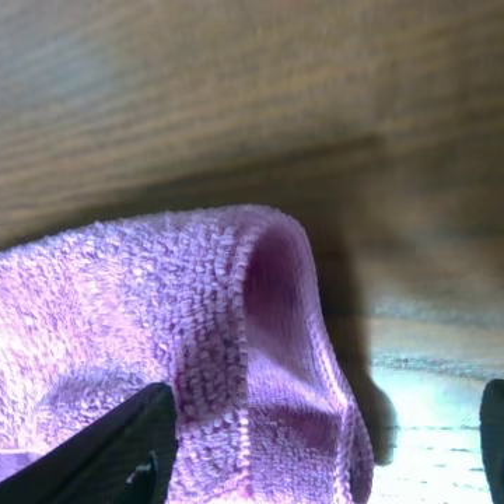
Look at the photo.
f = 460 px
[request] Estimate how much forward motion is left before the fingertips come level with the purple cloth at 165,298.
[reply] About 1.7 in.
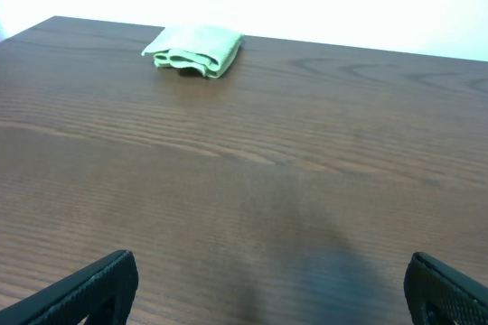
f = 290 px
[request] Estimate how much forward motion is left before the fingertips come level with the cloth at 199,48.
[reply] About 15.6 in.
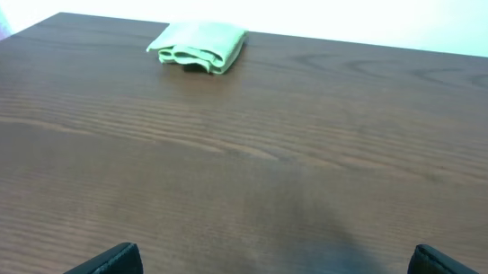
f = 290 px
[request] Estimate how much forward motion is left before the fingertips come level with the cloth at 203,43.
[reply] About 15.7 in.
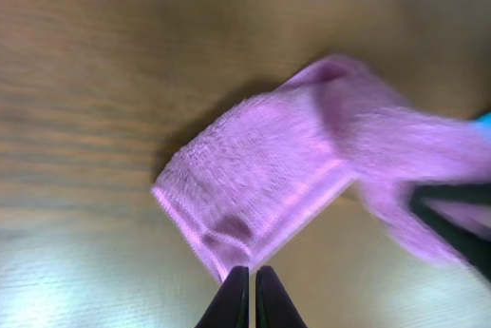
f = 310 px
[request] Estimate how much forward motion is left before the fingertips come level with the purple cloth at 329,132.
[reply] About 6.2 in.
